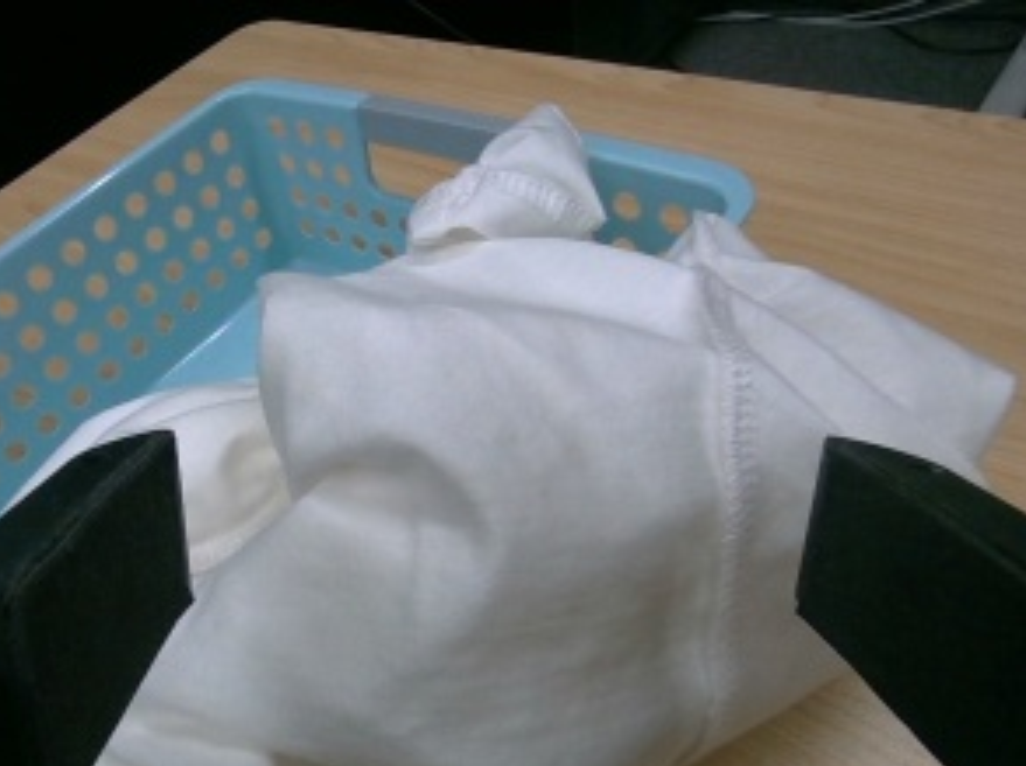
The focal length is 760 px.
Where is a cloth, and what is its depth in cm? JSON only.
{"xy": [491, 627], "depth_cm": 10.6}
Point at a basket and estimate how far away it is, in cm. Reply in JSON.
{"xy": [99, 313], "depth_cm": 28.3}
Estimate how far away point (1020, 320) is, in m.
0.261
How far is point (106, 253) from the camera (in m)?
0.278
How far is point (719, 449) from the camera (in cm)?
12.0
